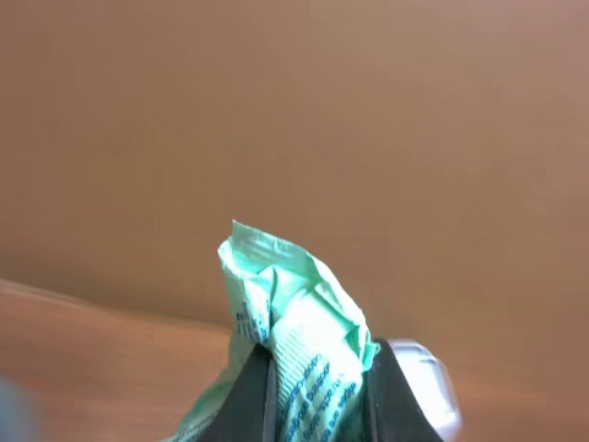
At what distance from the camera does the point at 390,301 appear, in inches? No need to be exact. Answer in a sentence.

It's 27 in away.

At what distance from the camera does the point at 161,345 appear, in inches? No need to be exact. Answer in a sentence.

It's 26 in away.

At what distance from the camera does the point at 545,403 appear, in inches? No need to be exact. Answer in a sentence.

It's 31 in away.

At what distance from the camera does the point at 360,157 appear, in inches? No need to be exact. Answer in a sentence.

It's 22 in away.

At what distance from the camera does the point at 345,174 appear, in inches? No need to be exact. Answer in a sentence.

It's 22 in away.

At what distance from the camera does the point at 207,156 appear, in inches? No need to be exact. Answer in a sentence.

It's 22 in away.

